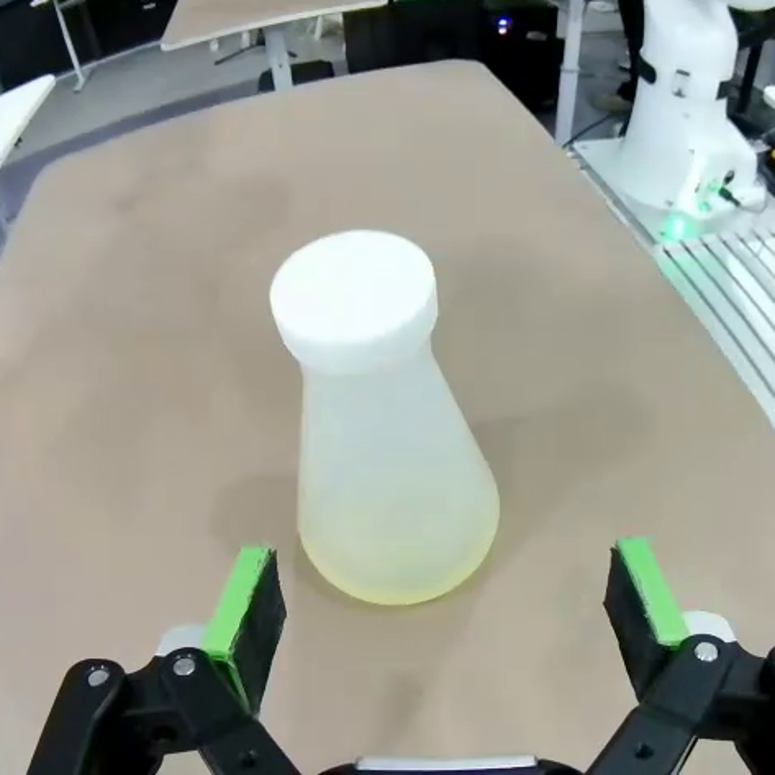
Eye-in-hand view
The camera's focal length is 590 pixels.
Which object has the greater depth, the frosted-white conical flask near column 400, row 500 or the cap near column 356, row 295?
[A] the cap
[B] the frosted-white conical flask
[B] the frosted-white conical flask
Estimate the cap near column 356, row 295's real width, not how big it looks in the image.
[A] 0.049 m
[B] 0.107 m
[A] 0.049 m
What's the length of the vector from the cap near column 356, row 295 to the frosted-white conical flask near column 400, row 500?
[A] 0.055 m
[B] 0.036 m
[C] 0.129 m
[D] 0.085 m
[D] 0.085 m
